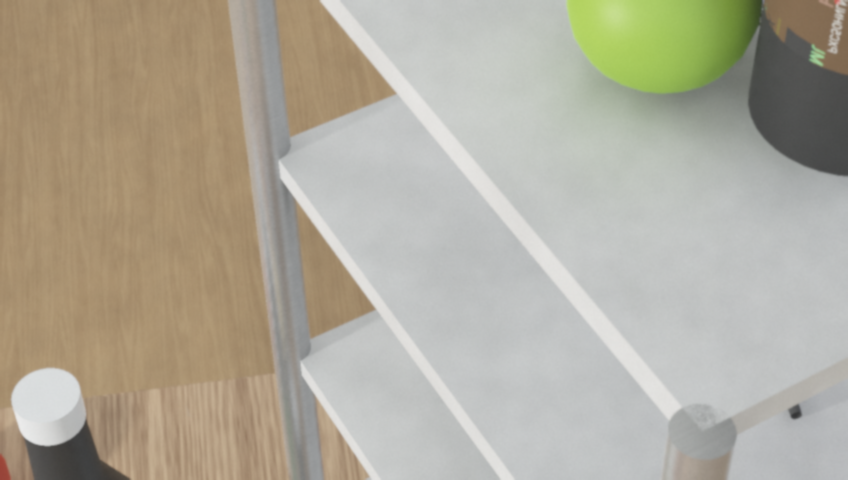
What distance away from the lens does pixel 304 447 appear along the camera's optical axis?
0.873 metres

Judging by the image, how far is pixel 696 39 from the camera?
51.8 cm

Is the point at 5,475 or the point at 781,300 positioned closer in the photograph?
the point at 781,300

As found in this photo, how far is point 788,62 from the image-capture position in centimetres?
51.2

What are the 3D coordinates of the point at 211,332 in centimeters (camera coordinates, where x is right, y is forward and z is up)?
(-25.8, 214.7, -11.2)

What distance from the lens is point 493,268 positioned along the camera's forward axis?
2.241ft

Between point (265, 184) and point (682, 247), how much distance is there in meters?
0.265

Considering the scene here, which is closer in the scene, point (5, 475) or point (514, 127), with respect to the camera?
point (514, 127)

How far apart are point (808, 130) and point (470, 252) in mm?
196

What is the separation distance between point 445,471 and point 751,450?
19.1 centimetres

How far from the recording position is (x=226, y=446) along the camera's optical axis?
113.1 cm

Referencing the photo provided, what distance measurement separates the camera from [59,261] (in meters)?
2.228

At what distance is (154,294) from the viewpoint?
2.189 m

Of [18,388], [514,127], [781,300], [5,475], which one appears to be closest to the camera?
[781,300]

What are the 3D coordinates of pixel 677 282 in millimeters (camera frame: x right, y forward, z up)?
(72, 502, -12)

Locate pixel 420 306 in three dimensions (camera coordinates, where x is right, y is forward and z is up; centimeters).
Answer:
(-0.1, 67.1, -2.5)

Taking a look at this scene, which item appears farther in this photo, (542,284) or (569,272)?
(542,284)

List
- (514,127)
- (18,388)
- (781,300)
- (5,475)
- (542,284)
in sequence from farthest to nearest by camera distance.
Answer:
(5,475), (18,388), (542,284), (514,127), (781,300)

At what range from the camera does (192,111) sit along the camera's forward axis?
7.895ft

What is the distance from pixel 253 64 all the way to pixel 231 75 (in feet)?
5.867

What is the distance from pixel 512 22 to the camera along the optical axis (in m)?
0.577

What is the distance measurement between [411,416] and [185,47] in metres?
1.760
